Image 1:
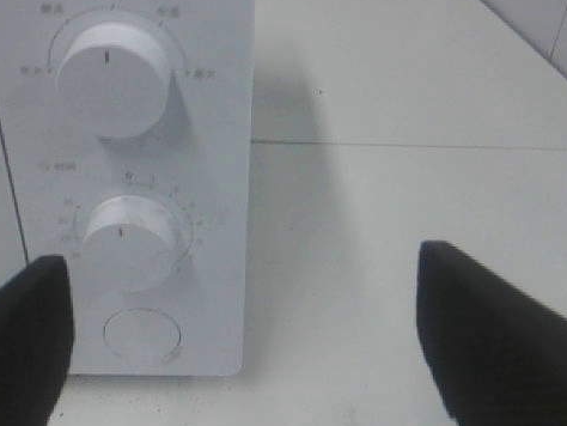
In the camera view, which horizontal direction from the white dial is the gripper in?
Right

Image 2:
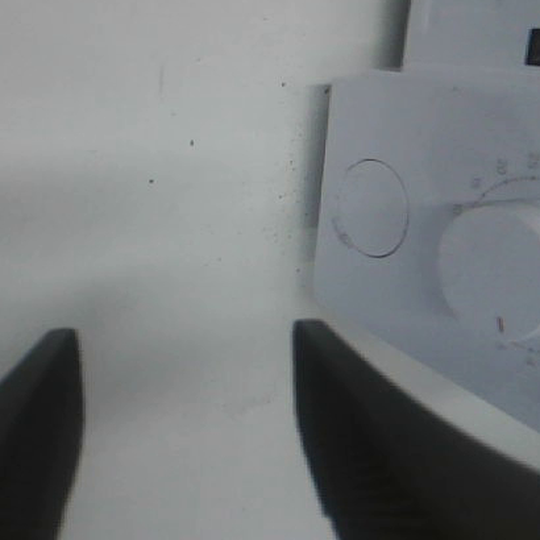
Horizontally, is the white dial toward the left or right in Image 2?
Right

